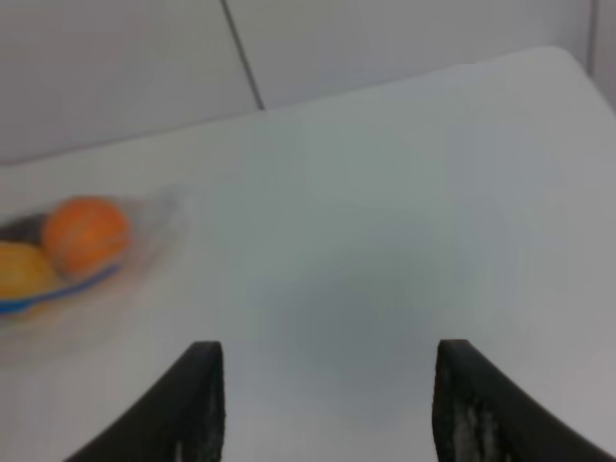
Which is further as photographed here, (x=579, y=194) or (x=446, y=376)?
(x=579, y=194)

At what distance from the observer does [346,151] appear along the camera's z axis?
0.613 metres

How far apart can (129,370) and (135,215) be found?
0.616ft

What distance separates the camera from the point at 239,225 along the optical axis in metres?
0.575

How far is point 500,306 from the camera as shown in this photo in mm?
445

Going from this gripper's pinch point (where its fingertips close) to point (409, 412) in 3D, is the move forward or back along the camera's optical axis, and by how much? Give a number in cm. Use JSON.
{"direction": "forward", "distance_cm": 28.6}

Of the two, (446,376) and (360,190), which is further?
(360,190)

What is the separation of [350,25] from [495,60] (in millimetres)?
171

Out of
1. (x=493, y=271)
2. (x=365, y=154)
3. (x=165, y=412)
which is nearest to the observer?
(x=165, y=412)

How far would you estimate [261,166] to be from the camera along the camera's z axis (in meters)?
0.629

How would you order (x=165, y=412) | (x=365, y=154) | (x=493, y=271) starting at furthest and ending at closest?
(x=365, y=154) → (x=493, y=271) → (x=165, y=412)

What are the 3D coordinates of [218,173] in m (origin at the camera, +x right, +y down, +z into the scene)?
(-0.097, -0.067, 0.639)

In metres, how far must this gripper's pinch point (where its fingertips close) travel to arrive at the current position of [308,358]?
0.341

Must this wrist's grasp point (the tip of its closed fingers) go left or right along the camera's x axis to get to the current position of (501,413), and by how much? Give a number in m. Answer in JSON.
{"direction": "right", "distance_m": 0.025}

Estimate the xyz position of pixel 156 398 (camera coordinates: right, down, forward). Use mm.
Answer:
(-24, 26, 93)

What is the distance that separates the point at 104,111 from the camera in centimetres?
68.7

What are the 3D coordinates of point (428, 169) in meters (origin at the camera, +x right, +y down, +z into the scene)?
(0.120, -0.063, 0.566)

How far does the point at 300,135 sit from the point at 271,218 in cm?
12.8

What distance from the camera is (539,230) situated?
1.591 feet

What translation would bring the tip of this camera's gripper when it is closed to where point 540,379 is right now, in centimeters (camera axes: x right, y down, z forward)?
(15.5, 6.8, 27.9)

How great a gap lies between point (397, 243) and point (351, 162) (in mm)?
125

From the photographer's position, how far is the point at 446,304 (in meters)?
0.458

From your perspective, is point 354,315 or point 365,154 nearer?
point 354,315

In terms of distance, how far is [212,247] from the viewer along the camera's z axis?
563 mm

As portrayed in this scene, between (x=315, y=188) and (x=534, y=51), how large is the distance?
0.980 ft

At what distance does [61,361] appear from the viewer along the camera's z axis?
518mm

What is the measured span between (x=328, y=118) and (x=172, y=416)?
0.595 metres
